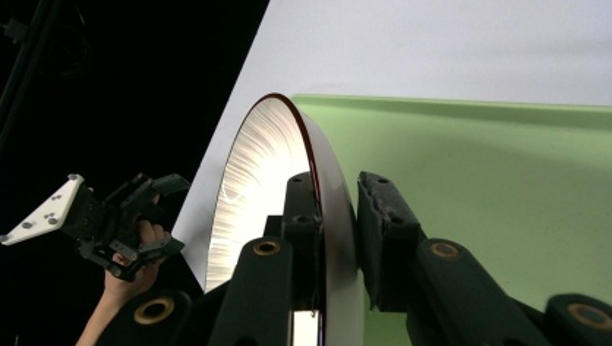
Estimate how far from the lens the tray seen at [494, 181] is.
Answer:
Approximately 0.17 m.
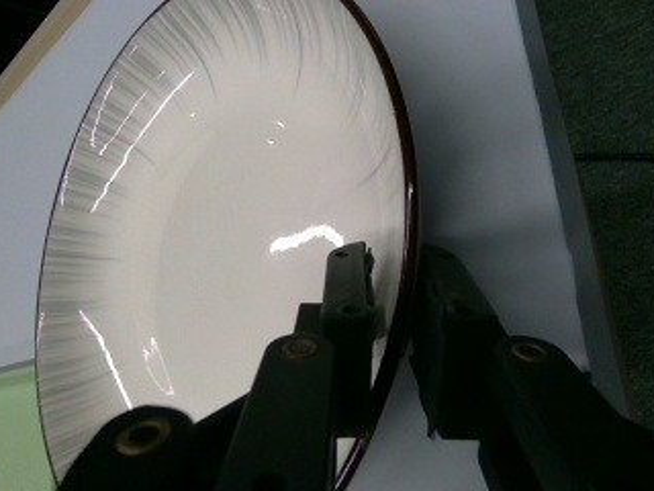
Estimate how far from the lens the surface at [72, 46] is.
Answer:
Approximately 0.30 m.
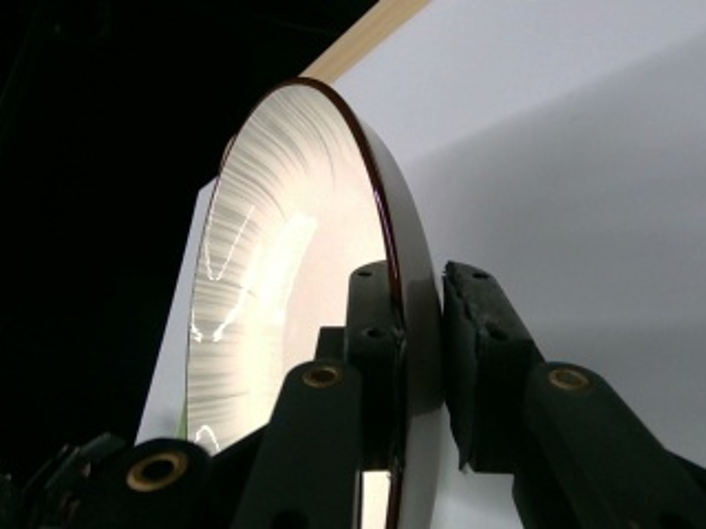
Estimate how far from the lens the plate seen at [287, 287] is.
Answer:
Approximately 0.22 m.
